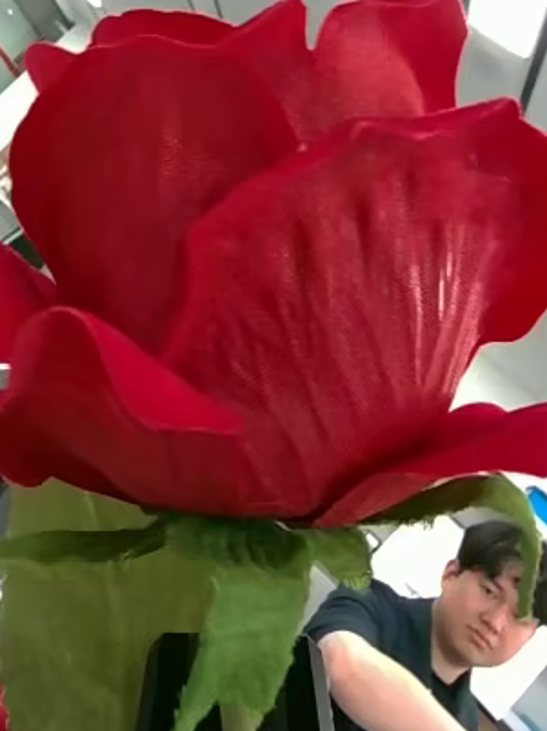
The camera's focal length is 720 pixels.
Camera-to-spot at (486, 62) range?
about 2.96 m
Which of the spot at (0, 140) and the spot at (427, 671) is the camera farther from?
the spot at (0, 140)
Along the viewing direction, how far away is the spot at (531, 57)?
about 2.70 m
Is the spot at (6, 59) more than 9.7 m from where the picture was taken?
no
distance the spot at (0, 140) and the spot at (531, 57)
about 5.65 m
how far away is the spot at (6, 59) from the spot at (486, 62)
about 5.71 m
